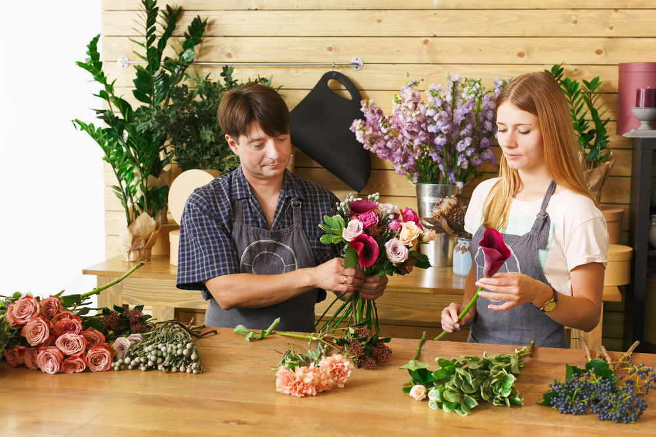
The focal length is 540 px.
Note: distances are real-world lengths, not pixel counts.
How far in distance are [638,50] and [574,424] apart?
2.18 meters

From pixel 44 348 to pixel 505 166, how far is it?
4.35 ft

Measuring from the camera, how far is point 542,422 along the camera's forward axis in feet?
3.27

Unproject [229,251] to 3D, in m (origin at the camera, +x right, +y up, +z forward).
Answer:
(-0.31, -0.10, 1.67)

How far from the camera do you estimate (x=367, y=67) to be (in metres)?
2.74

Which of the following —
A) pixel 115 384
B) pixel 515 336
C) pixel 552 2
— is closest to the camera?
pixel 115 384

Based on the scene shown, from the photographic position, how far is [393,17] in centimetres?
268

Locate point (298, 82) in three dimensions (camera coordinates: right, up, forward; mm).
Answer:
(-156, 712, 2811)

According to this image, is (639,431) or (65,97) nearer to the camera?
(639,431)

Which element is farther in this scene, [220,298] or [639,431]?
[220,298]

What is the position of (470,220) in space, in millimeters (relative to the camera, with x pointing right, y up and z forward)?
(466, -6, 1767)

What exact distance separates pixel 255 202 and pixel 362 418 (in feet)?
3.01

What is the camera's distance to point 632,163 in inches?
102

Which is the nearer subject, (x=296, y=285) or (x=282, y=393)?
(x=282, y=393)

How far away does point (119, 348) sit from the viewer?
49.8 inches

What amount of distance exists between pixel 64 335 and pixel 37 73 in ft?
8.04

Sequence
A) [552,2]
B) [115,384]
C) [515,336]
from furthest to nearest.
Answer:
[552,2], [515,336], [115,384]

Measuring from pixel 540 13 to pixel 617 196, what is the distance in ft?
3.17

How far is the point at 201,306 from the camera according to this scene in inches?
100

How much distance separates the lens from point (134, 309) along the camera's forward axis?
4.58ft

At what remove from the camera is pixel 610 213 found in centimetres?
243

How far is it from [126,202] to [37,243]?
0.95 m

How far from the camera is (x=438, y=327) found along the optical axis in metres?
2.87
